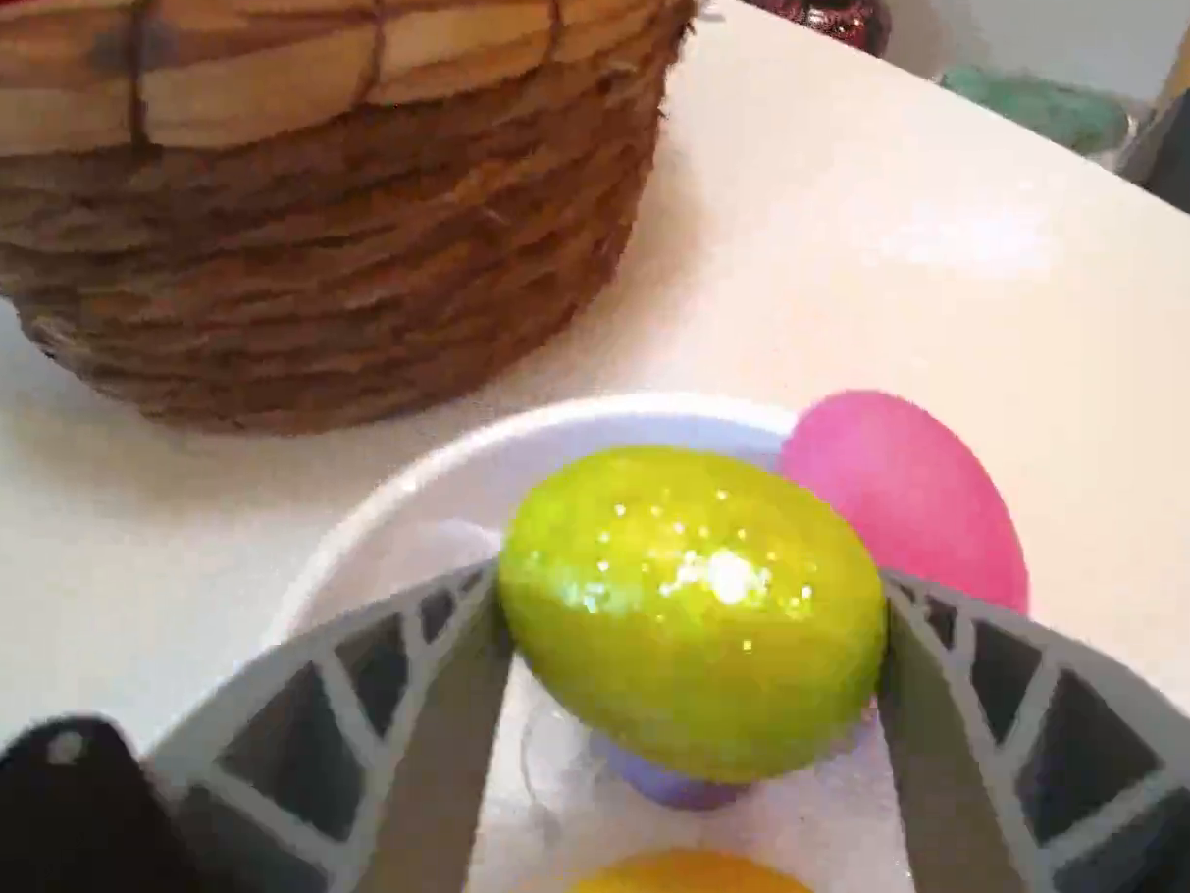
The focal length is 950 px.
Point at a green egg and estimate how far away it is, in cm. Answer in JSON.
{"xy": [691, 598], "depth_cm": 9.5}
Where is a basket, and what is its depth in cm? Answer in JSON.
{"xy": [298, 191], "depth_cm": 18.7}
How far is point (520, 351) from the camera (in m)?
0.267
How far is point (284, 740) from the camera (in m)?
0.082
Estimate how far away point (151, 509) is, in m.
0.231
